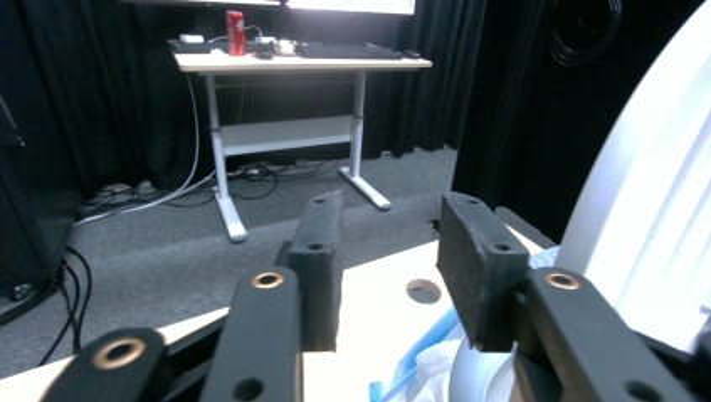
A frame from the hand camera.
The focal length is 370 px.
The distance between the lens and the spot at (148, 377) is five centimetres.
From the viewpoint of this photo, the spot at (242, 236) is one hundred fifty-seven centimetres away.
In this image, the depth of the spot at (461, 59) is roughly two hundred forty-one centimetres.
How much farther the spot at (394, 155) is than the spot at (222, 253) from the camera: ninety-nine centimetres.
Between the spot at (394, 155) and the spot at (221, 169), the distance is one hundred nineteen centimetres.
